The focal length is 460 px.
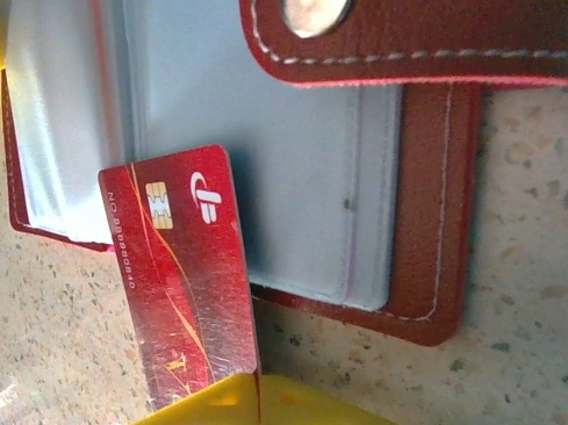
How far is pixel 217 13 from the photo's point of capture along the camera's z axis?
90 mm

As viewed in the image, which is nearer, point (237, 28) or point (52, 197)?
point (237, 28)

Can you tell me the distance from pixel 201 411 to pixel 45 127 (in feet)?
0.327

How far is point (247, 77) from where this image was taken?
88 mm

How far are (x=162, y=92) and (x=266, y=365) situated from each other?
6.7cm

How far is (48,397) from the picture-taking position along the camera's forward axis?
181 millimetres

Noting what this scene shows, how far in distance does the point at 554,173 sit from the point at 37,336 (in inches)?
7.39

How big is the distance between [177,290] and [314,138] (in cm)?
5.2

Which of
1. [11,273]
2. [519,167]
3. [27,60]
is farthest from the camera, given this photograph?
[11,273]

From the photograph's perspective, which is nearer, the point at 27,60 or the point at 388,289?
the point at 388,289

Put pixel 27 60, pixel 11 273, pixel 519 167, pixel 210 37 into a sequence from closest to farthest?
pixel 519 167 < pixel 210 37 < pixel 27 60 < pixel 11 273

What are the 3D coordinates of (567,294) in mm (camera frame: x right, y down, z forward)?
(41, 12, 68)

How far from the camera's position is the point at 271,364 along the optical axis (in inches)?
4.11

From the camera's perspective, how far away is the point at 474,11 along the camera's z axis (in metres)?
0.054

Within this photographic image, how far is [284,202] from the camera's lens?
8.6 cm

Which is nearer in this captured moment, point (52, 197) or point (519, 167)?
point (519, 167)

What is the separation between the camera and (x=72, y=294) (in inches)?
6.13

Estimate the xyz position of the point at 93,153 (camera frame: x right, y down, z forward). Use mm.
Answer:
(-52, -16, 120)

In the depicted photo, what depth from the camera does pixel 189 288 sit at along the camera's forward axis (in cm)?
10.5

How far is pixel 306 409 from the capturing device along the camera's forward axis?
0.074 m

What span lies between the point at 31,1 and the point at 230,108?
0.077m

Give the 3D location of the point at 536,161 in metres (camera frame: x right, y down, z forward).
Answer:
(0.037, -0.007, 0.069)

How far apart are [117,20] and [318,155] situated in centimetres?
6.0
